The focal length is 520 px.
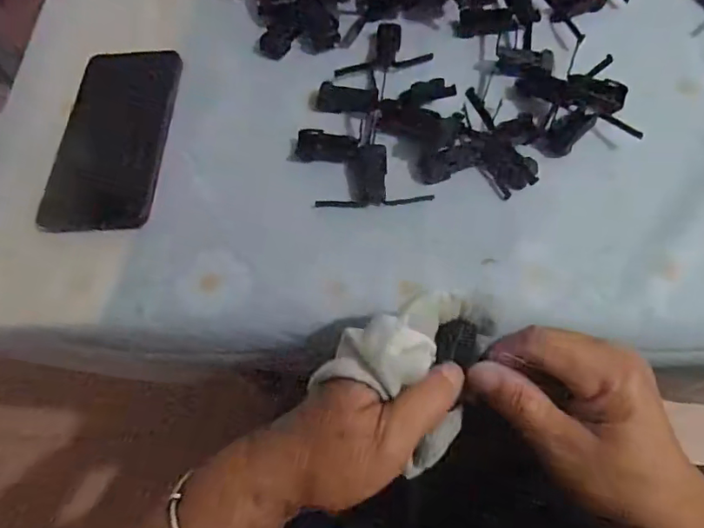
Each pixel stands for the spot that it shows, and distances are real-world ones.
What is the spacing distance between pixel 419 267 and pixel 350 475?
0.163m

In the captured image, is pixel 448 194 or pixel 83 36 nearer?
pixel 448 194

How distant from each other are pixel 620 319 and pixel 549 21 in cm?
26.8

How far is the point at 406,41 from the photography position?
434 mm

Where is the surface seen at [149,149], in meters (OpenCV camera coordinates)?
(-0.153, -0.088, 0.410)

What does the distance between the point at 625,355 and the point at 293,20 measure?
37.0cm

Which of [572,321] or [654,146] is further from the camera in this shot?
[654,146]

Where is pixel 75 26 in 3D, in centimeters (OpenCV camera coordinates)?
(-23.7, -20.6, 46.4)

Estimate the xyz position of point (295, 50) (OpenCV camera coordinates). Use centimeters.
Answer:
(-4.7, -18.1, 44.2)

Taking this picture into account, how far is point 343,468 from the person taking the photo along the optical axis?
22.8cm

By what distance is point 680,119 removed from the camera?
384 mm

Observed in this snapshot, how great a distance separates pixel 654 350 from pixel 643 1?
0.319 metres

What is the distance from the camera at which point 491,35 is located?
0.432m

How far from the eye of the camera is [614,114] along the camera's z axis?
1.248 feet

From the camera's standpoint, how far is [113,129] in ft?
1.363

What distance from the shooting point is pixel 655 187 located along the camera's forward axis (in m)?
0.358

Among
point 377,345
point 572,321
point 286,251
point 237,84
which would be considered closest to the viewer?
point 377,345

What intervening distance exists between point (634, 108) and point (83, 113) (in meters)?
0.436

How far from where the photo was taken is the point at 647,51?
41.7 cm

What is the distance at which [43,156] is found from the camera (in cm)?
41.6

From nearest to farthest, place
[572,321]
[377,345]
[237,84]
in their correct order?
[377,345], [572,321], [237,84]

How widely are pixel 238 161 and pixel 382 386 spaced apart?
230 millimetres

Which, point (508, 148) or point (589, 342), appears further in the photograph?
point (508, 148)
